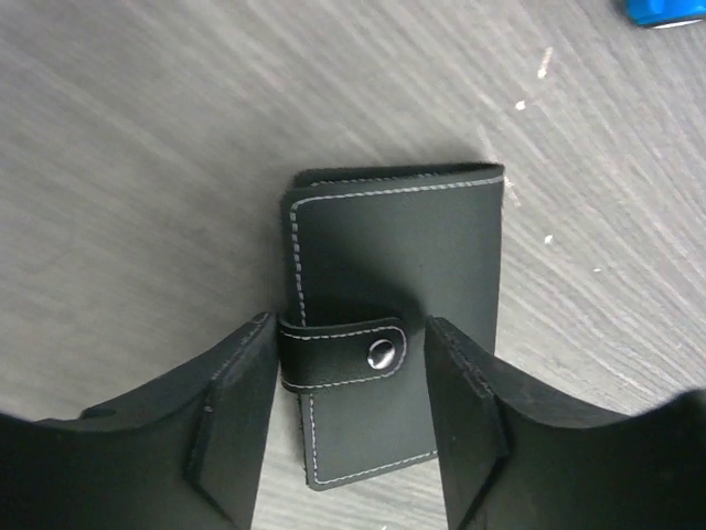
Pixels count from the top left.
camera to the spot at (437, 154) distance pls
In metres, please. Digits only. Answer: 0.162
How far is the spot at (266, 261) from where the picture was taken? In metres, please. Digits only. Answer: 0.146
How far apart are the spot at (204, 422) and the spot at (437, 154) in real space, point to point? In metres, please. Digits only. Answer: 0.119
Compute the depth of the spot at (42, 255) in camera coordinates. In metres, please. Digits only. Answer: 0.121
